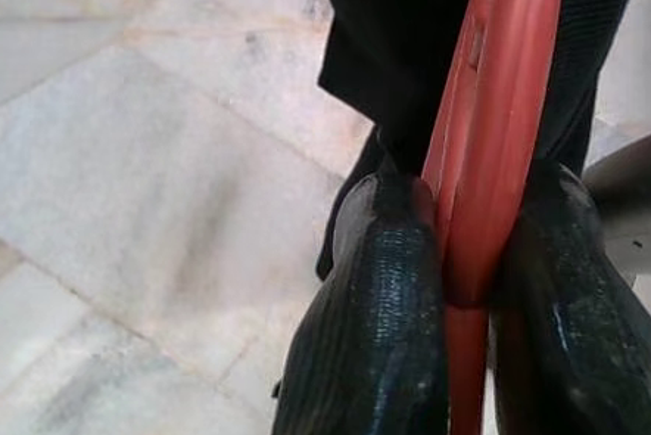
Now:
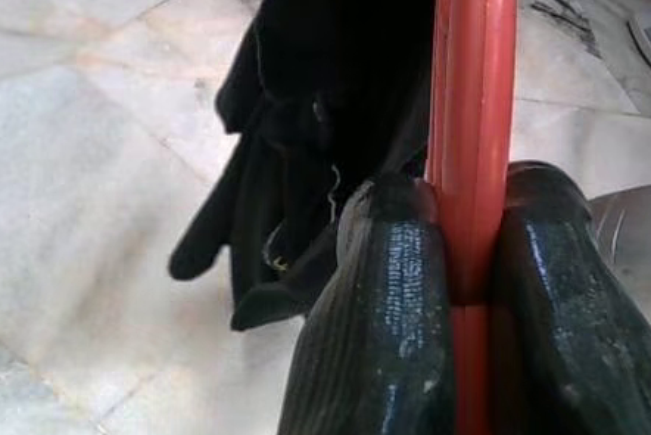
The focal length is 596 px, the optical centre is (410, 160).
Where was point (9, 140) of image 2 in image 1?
[82, 128]
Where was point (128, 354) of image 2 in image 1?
[232, 318]
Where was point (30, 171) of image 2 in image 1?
[107, 156]
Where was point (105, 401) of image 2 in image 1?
[219, 364]
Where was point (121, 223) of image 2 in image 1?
[201, 193]
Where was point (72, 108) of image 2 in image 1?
[133, 86]
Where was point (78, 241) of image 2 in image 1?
[165, 216]
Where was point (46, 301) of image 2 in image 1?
[148, 278]
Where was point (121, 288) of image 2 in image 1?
[213, 256]
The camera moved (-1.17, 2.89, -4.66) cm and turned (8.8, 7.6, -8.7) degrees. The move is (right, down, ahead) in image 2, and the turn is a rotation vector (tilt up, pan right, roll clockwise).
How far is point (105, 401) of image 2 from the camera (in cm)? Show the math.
In image 1: (219, 364)
Lens distortion: small
Corrected for the turn = (219, 364) rotated by (-8.8, -7.6, 8.7) degrees = (70, 446)
Parallax in y = 446 - 401 = 45 px
Pixels from centre = 446 - 160 = 286 px
Depth = (focal length * move down - pixels from centre * move ahead) / parallax = (596 * 2.89 - 286 * (-4.66)) / 45 = (1722.44 - (-1332.76)) / 45 = 3055.2 / 45 = 67.9 cm
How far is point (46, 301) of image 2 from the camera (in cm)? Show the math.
In image 1: (148, 278)
Lens distortion: small
Corrected for the turn = (148, 278) rotated by (-8.8, -7.6, 8.7) degrees = (10, 336)
Parallax in x = 10 - 46 = -36 px
Pixels from centre = 10 - 410 = -400 px
Depth = (focal length * move right - pixels from centre * move ahead) / parallax = (596 * (-1.17) - (-400) * (-4.66)) / (-36) = (-697.32 - 1864) / (-36) = -2561.32 / (-36) = 71.1 cm
